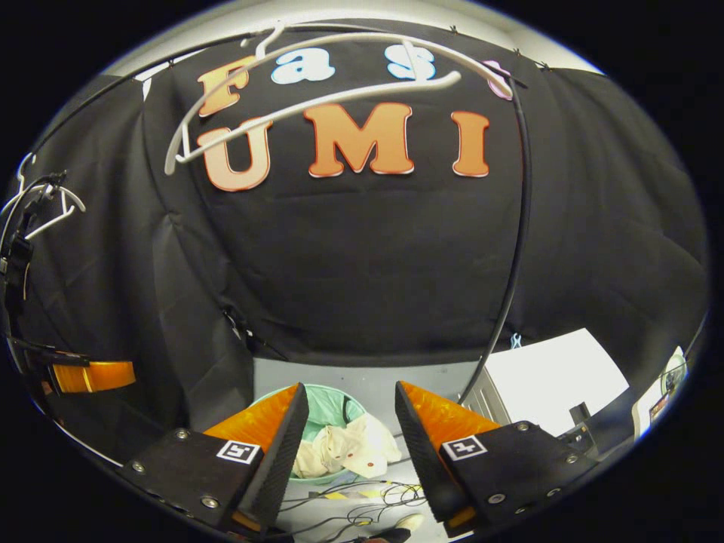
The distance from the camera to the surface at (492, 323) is 1.22 m.
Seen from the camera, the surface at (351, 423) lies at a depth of 0.58 m.
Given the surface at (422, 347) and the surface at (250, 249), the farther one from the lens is the surface at (422, 347).
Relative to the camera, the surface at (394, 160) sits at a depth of 0.79 m.
